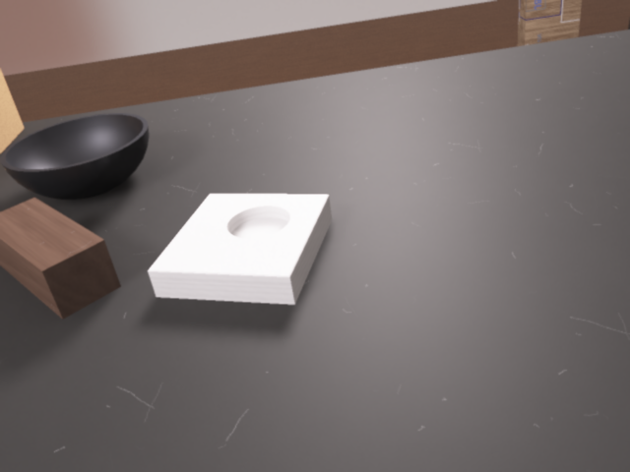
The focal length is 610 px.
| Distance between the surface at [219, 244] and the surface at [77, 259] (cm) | 6.5 |
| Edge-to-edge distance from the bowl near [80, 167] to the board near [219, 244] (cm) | 7.1 |
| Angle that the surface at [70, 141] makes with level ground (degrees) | 64 |
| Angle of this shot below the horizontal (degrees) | 31 |
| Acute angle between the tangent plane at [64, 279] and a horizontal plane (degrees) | 90 |
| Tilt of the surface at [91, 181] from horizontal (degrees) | 62 |
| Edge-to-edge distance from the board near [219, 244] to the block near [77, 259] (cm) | 2.3 |
